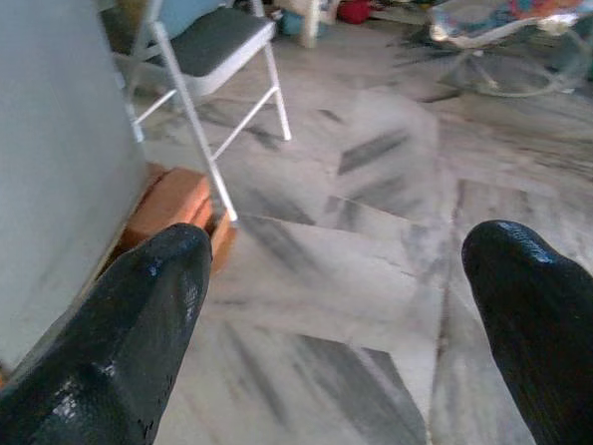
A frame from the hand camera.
### At what distance from the camera does the point at (61, 183) appear? Measure in inches.
~23.4 in

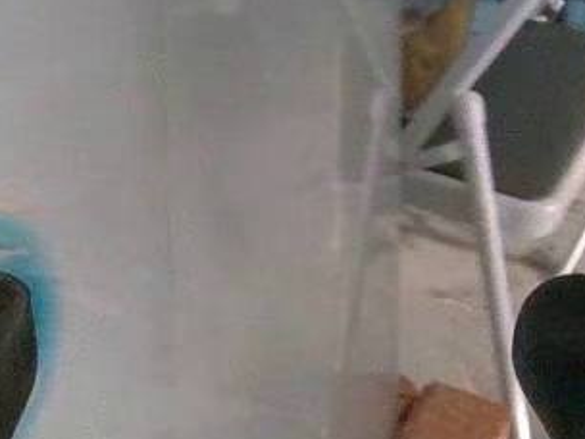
### At what distance from the camera does the point at (364, 64) appear? Measure in inches.
~18.5 in

